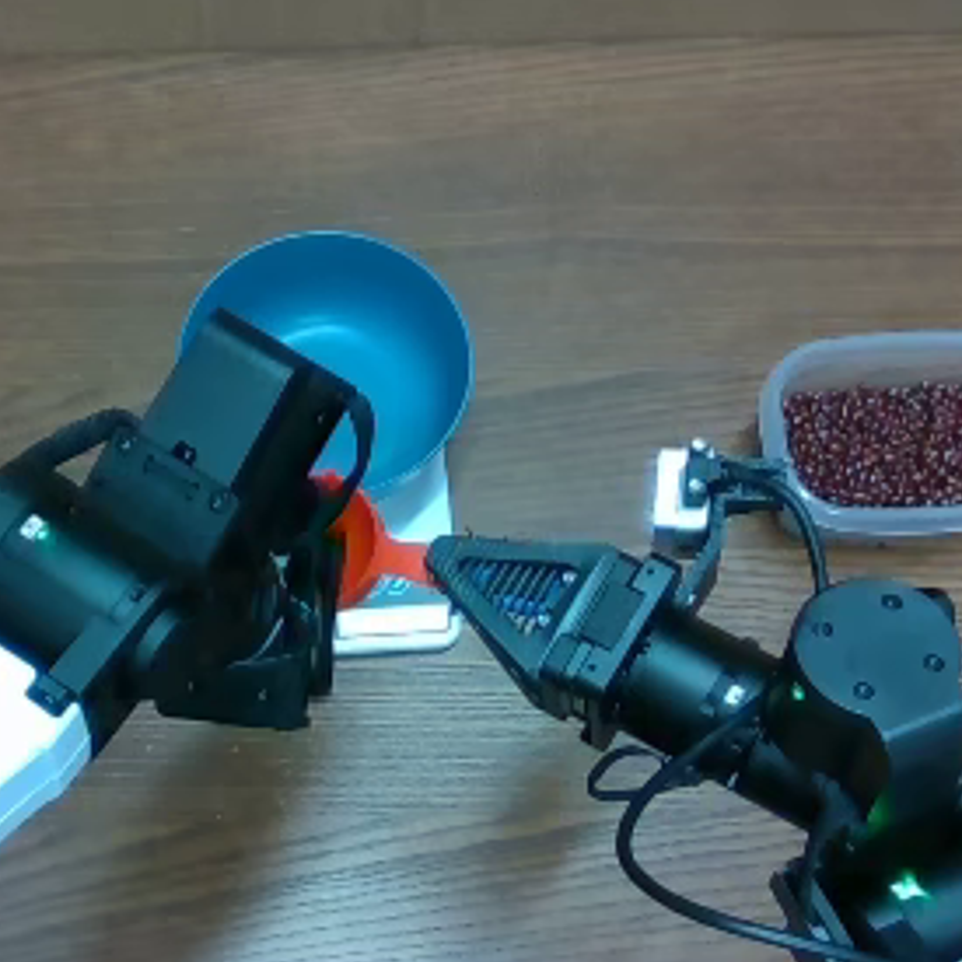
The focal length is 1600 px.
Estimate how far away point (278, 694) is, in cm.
63.4
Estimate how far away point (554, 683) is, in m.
0.63
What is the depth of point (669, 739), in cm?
64.6
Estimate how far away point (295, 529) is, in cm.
63.5
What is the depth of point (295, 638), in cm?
63.2
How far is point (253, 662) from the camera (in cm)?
62.9
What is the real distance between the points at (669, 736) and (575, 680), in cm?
5.2
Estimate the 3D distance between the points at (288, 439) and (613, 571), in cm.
18.9
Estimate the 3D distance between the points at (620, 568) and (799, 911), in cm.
15.4
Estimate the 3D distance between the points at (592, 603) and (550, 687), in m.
0.05
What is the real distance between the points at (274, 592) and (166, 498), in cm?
9.6
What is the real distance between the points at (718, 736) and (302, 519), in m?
0.19
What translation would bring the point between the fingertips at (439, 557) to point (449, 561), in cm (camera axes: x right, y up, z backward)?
0.4, -0.2, 0.6
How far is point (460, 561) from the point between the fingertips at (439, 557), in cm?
1.2
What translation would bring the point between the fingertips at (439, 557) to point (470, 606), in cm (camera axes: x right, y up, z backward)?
1.2, -2.2, 1.8
